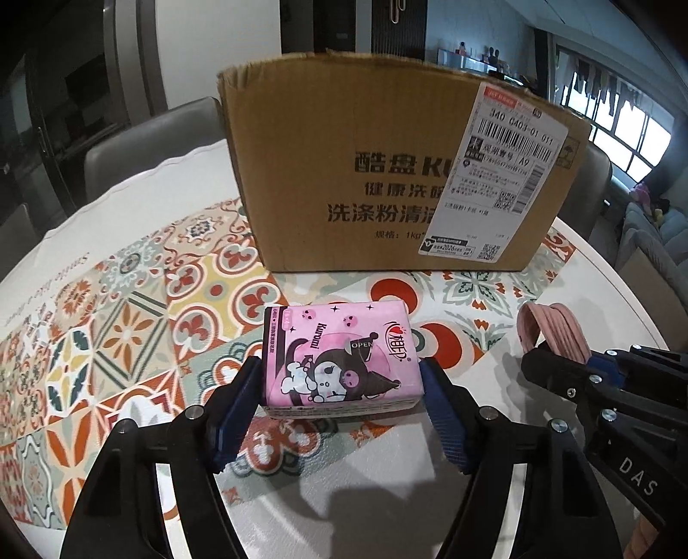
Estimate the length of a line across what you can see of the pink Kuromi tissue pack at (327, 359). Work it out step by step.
Real size ≈ 6.4 cm
Edge pixels: (263, 363), (416, 355)
Size in the image = √((416 - 263)² + (363 - 355)²) = 153 px
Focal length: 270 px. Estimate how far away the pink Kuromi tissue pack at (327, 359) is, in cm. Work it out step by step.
Depth = focal length · real size / size in the image = 270 · 6.4 / 153 = 11.3 cm
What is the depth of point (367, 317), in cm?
11.8
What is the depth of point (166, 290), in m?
0.191
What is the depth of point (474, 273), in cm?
20.3
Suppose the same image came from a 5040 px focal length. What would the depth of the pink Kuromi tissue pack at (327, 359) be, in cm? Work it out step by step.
Depth = focal length · real size / size in the image = 5040 · 6.4 / 153 = 210.8 cm
